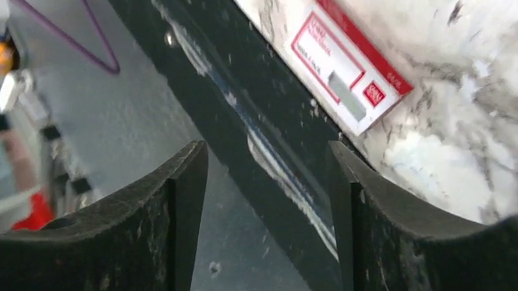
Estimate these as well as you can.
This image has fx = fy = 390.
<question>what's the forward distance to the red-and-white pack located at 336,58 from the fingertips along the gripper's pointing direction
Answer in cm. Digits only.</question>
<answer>6</answer>
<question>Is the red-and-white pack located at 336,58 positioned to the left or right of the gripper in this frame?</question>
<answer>right</answer>
